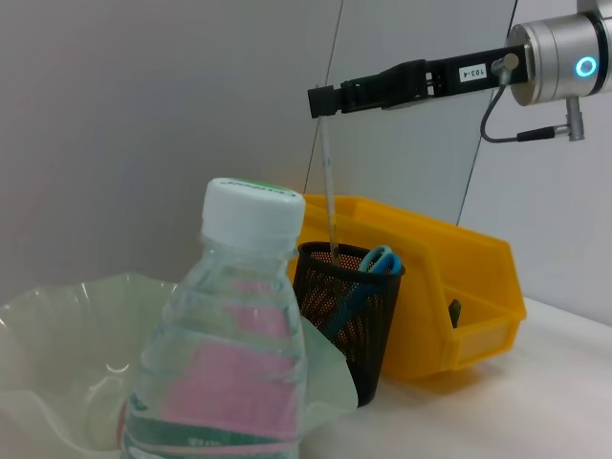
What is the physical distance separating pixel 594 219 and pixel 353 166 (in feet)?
1.271

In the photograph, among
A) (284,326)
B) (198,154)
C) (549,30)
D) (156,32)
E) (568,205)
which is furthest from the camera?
(568,205)

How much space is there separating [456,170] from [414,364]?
18.33 inches

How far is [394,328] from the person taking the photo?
0.487 m

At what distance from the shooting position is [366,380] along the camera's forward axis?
43.7 cm

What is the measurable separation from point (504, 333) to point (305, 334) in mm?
214

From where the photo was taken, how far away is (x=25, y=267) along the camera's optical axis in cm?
40.0

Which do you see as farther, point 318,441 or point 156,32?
point 156,32

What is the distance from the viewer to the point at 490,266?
1.834 ft

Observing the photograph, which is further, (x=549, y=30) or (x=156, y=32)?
(x=156, y=32)

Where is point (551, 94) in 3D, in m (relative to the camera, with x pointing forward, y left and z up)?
(0.394, -0.169, 0.092)

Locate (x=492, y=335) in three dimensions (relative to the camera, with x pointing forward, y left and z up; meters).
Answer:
(0.506, -0.167, -0.090)

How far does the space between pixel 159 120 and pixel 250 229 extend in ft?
1.003

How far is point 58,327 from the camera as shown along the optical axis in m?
0.388

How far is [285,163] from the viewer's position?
0.572m

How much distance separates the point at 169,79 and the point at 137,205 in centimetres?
9.9

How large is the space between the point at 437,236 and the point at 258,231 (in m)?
0.453

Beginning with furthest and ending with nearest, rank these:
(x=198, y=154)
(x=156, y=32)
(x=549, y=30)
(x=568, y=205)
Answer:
(x=568, y=205) → (x=198, y=154) → (x=156, y=32) → (x=549, y=30)

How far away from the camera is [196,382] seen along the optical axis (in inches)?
6.78

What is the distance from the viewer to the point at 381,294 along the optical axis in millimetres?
415

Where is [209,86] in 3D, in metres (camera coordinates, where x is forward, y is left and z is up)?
(0.476, 0.073, 0.118)

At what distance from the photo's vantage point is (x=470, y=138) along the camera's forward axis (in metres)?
0.876

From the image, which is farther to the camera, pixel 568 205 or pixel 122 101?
pixel 568 205
